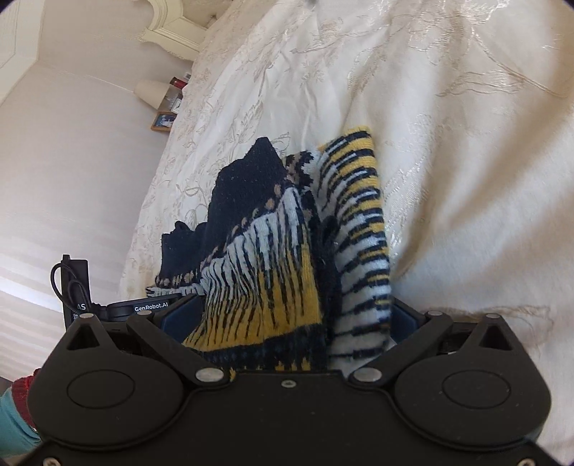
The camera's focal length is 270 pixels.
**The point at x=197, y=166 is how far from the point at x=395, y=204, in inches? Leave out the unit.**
15

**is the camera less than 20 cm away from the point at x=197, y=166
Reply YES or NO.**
NO.

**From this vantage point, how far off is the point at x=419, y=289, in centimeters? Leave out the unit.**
11

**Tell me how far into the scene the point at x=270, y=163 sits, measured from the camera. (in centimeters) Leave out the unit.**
22

